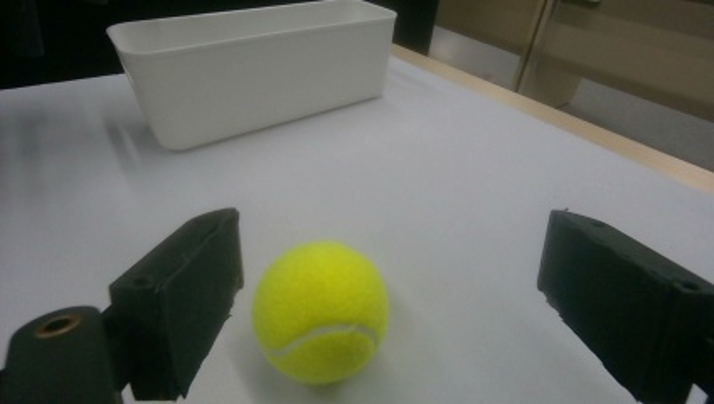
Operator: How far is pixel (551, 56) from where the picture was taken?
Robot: 1601 millimetres.
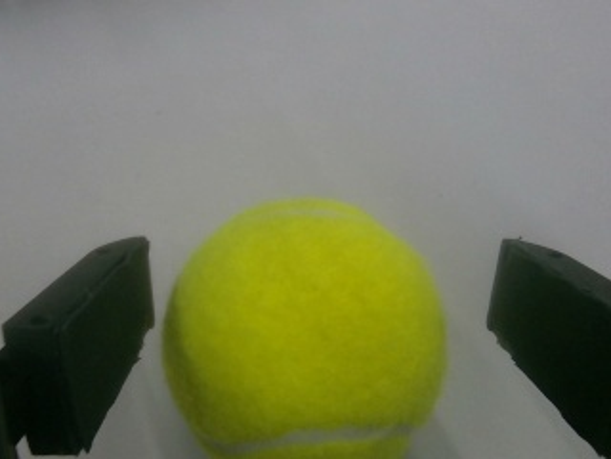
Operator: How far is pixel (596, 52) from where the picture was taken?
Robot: 234 millimetres.
